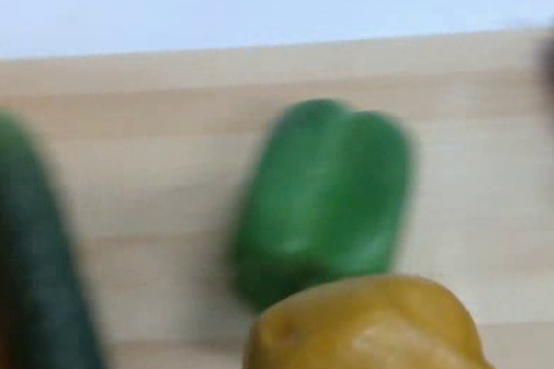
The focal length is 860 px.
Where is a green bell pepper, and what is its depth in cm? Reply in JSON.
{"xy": [326, 188], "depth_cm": 31.4}
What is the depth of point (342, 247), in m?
0.30
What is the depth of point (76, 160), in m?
0.38
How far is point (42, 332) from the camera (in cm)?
32.1
